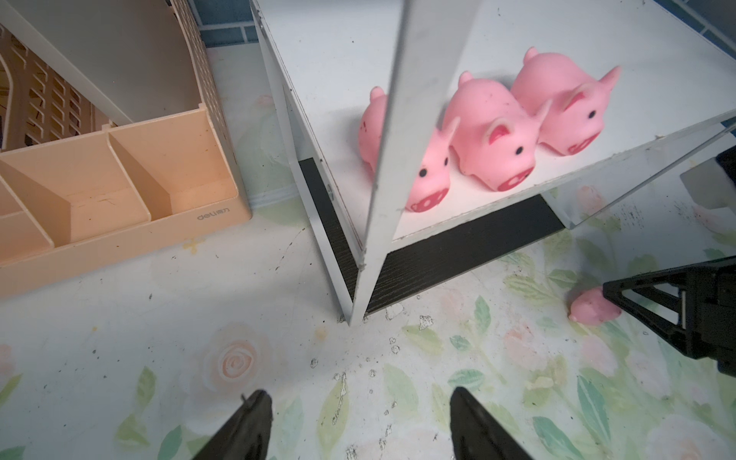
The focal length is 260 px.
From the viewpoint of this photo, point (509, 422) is 23.9 cm away.
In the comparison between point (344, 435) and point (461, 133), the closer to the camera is point (461, 133).
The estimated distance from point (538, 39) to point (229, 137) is 32.6 cm.
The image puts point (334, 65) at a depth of 14.7 cm.
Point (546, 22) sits 17.7 cm from the camera.
